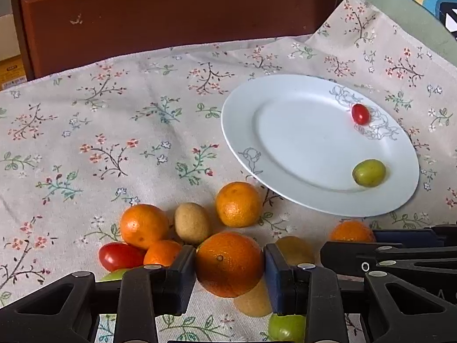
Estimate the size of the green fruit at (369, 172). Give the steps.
Actual size ~ 2.4 cm
Endpoints: (369, 159), (369, 187)
Size in the image = 187 - 159 = 28 px
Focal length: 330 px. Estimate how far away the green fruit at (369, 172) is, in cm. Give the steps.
Depth = focal length * actual size / size in the image = 330 * 2.4 / 28 = 28.3 cm
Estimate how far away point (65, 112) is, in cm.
30.6
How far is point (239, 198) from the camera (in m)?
0.226
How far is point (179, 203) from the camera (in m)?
0.246
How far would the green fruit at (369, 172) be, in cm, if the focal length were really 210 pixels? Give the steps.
Depth = focal length * actual size / size in the image = 210 * 2.4 / 28 = 18.0 cm
